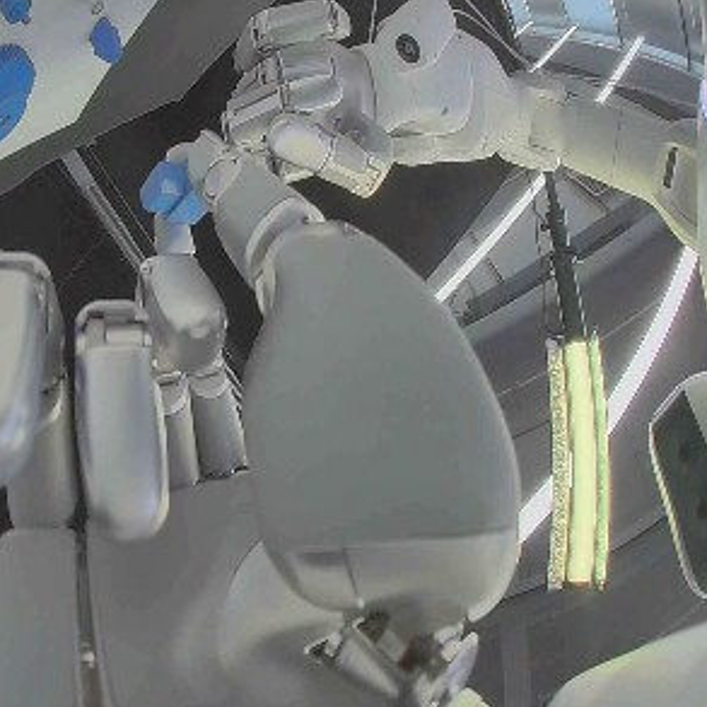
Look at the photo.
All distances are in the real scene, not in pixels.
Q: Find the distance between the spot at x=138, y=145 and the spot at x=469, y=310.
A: 355.2 cm or so.
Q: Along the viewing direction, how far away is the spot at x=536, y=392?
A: Estimated at 272.5 cm.
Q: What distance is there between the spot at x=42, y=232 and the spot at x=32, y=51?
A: 71.7 cm or so.
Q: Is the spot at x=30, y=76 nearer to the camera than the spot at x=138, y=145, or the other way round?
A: Going with the spot at x=30, y=76.
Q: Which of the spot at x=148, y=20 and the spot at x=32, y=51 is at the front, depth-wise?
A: The spot at x=32, y=51, by the look of it.
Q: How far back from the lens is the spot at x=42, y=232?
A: It's 51.1 cm away.
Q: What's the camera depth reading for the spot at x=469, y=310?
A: Estimated at 371.2 cm.
